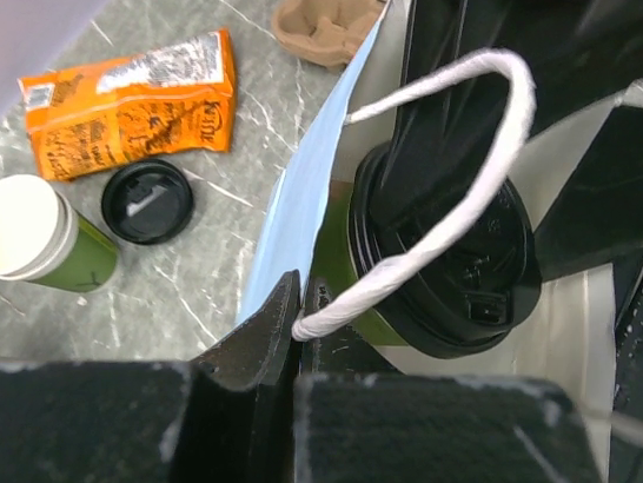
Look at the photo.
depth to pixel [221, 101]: 0.528 meters
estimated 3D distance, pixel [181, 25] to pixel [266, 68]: 0.149 meters
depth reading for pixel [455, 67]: 0.123 meters
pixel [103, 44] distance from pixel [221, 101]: 0.228 meters
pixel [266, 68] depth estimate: 0.561 meters
